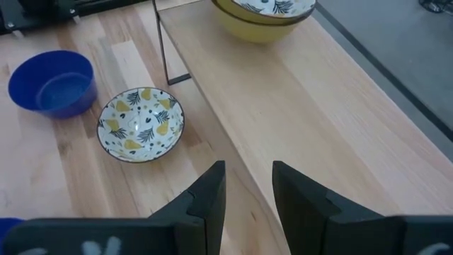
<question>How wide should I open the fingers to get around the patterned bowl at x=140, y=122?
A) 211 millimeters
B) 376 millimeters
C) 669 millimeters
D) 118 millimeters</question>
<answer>D) 118 millimeters</answer>
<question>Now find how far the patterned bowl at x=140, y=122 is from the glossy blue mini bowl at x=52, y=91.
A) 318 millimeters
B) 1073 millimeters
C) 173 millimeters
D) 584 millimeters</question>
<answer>C) 173 millimeters</answer>
